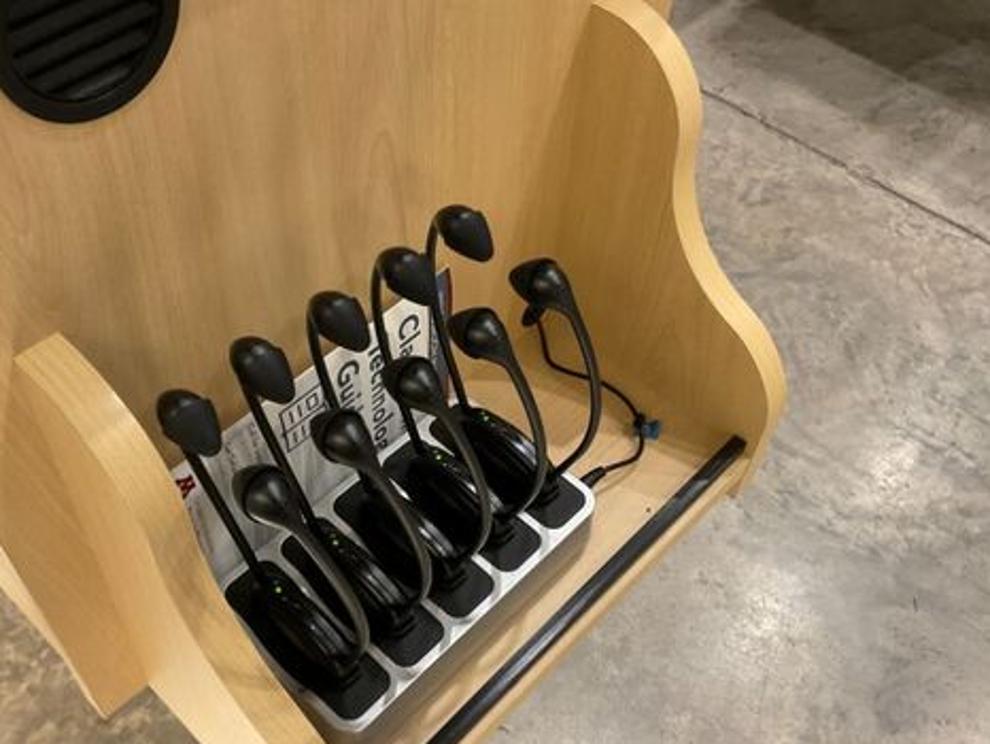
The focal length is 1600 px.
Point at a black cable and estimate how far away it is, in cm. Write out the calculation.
Position in the image: (638, 415)
Opposite edges: (540, 319), (636, 462)
Size in the image = sqrt((636 - 540)**2 + (462 - 319)**2) = 172 px
Actual size ~ 11.3 cm
Distance from the camera = focal length * actual size / size in the image = 1600 * 11.3 / 172 = 105.1 cm
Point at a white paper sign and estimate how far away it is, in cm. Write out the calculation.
Position in the image: (298, 432)
Opposite edges: (196, 532), (428, 319)
Size in the image = sqrt((428 - 196)**2 + (532 - 319)**2) = 315 px
Actual size ~ 18.4 cm
Distance from the camera = focal length * actual size / size in the image = 1600 * 18.4 / 315 = 93.5 cm
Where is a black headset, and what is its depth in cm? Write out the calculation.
Position in the image: (432, 466)
Opposite edges: (389, 249), (462, 577)
Size in the image = sqrt((462 - 389)**2 + (577 - 249)**2) = 336 px
Actual size ~ 19.6 cm
Distance from the camera = focal length * actual size / size in the image = 1600 * 19.6 / 336 = 93.3 cm
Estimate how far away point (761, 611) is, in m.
1.325
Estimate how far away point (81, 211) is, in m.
0.743
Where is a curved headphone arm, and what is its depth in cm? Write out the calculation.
Position in the image: (591, 392)
Opposite edges: (578, 311), (578, 460)
Size in the image = 460 - 311 = 149 px
Actual size ~ 8.6 cm
Distance from the camera = focal length * actual size / size in the image = 1600 * 8.6 / 149 = 92.3 cm
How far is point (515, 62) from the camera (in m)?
0.909
